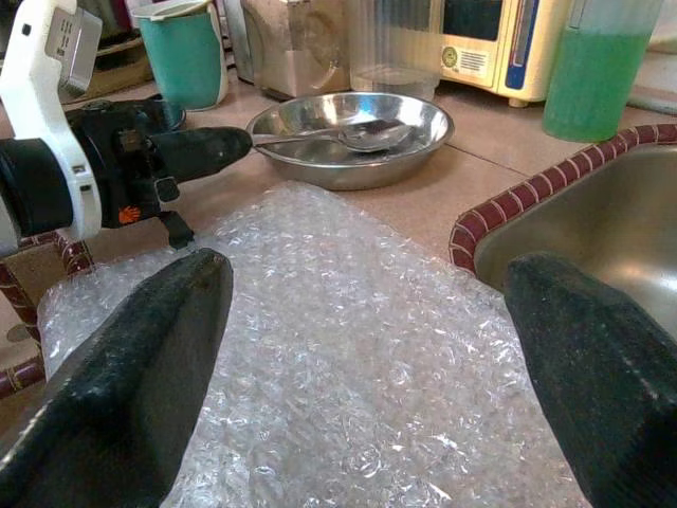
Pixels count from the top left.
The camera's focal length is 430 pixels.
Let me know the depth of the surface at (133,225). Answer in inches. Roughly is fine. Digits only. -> 11
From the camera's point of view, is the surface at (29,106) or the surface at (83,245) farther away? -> surface at (83,245)
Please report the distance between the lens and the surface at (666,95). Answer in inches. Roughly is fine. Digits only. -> 17
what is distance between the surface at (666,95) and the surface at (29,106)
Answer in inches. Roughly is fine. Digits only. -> 21
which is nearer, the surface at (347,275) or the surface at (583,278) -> surface at (583,278)
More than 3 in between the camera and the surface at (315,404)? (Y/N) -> Y.
